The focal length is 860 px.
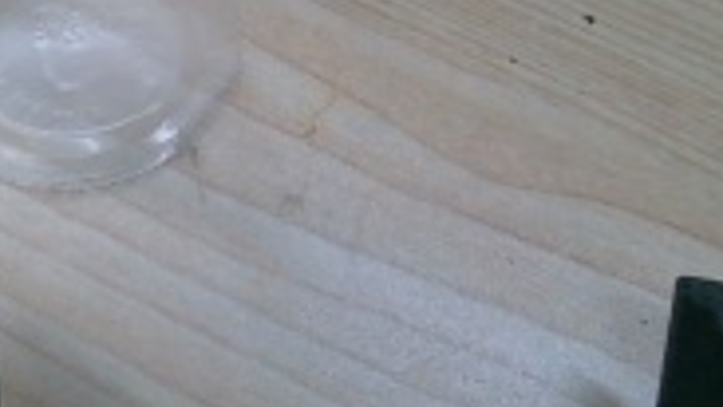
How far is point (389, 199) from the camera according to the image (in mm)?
122

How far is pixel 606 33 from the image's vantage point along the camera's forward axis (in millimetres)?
144

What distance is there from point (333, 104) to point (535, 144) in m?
0.030

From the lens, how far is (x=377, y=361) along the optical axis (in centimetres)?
10.8

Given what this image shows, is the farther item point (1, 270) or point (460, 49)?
point (460, 49)

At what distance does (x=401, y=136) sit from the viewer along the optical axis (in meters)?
0.128

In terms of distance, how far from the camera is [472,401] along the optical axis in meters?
0.107

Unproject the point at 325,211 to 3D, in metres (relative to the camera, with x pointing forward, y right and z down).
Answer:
(0.120, -0.005, 0.001)

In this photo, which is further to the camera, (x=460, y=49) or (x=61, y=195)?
(x=460, y=49)

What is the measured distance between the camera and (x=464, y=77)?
0.445 feet

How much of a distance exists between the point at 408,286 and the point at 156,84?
0.043 metres

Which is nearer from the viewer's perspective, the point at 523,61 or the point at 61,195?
the point at 61,195

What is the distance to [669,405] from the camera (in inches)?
3.50

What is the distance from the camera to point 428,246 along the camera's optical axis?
0.118 m

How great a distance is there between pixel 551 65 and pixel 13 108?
8.0cm

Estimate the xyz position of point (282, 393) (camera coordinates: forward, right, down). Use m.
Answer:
(0.105, -0.010, 0.023)

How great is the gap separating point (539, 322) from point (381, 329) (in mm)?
21
